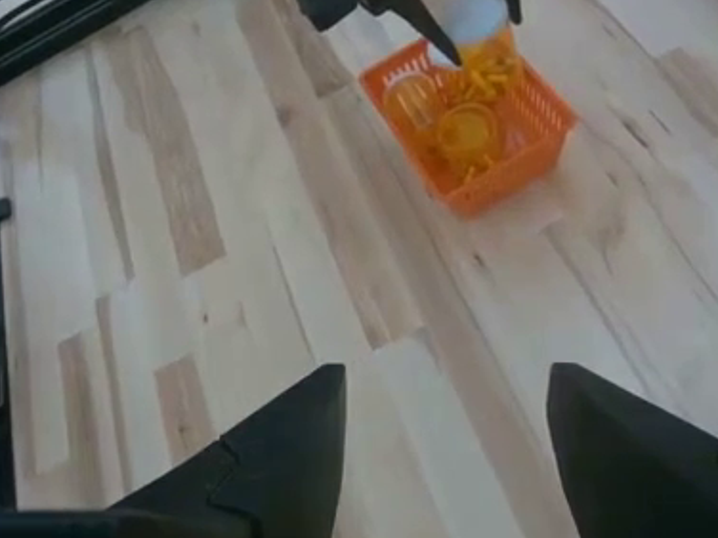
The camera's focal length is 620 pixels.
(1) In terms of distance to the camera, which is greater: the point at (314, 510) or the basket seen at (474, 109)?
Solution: The basket seen at (474, 109)
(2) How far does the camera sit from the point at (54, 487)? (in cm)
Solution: 50 cm
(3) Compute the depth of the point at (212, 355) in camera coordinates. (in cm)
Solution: 51 cm
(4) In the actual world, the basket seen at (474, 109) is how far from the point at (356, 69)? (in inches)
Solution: 6 in
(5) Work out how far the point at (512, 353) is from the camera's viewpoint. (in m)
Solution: 0.42 m
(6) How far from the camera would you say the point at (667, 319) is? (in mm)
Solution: 400 mm
